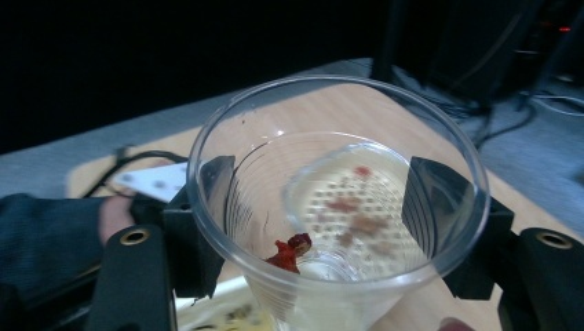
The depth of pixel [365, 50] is 168.0 cm.
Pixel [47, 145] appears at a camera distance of 117.8 cm.
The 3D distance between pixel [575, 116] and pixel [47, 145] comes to 245.9 cm.
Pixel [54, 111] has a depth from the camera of 103.7 cm.
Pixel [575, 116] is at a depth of 153.2 cm.
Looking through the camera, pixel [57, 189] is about 105.3 cm away.
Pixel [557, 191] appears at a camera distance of 120.5 cm.
